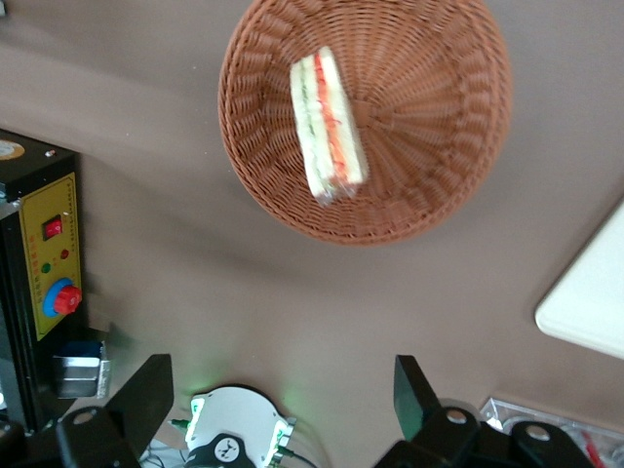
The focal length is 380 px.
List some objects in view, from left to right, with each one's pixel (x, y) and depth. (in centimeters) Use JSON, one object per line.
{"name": "black yellow control box", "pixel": [41, 281], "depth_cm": 49.7}
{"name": "wrapped sandwich", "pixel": [335, 165], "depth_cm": 34.6}
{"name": "brown wicker basket", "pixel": [428, 85], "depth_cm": 39.9}
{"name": "clear plastic container", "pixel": [501, 415], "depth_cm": 62.8}
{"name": "white plastic tray", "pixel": [585, 307], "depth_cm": 51.8}

